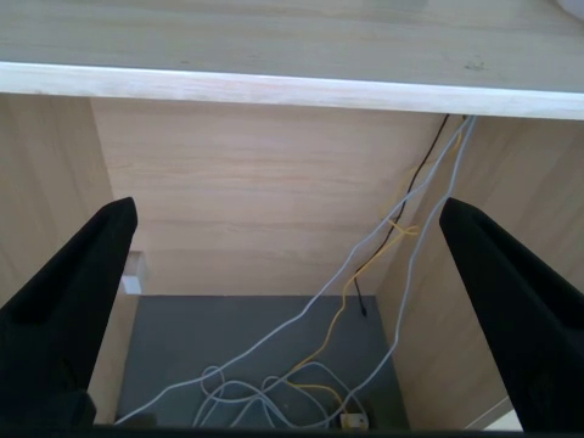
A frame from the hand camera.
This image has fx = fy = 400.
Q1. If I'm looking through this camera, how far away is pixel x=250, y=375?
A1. 105.6 centimeters.

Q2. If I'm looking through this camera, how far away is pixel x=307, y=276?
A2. 118.5 centimeters.

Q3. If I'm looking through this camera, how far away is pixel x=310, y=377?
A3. 107.5 centimeters.

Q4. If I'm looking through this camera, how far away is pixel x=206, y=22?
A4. 28.1 centimeters.

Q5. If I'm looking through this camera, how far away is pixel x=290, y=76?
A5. 24.2 centimeters.

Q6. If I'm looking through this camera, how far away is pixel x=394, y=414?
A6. 105.6 centimeters.

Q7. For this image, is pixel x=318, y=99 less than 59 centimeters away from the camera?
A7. Yes.

